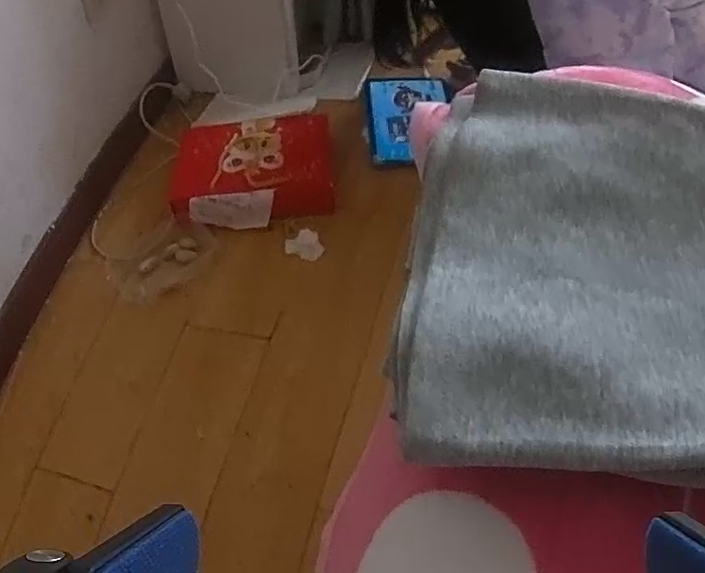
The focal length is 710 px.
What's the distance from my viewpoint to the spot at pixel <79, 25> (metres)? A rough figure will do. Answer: 0.95
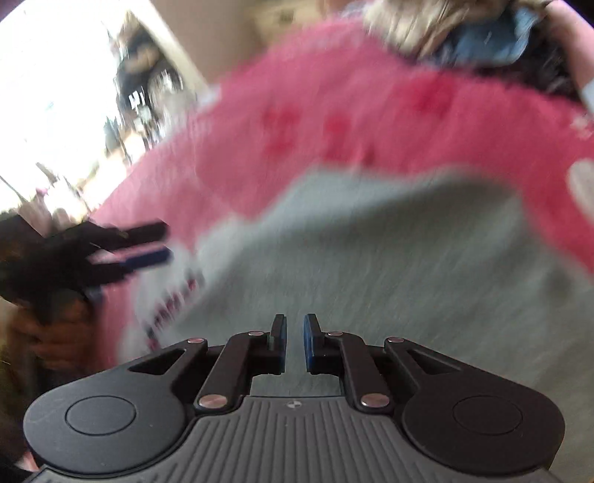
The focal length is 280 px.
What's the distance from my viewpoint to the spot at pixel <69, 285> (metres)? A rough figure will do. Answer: 0.19
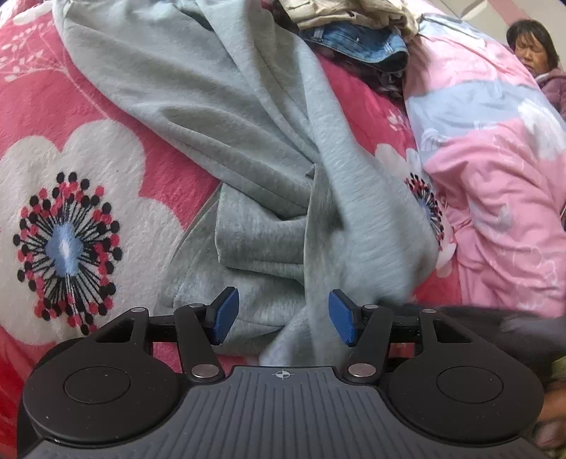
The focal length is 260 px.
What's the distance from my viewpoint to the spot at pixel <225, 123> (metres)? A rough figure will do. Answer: 0.24
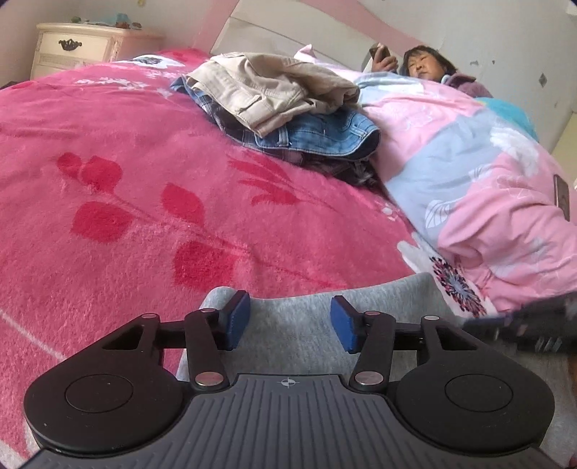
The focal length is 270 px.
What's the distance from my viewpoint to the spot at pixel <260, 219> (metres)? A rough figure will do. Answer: 0.25
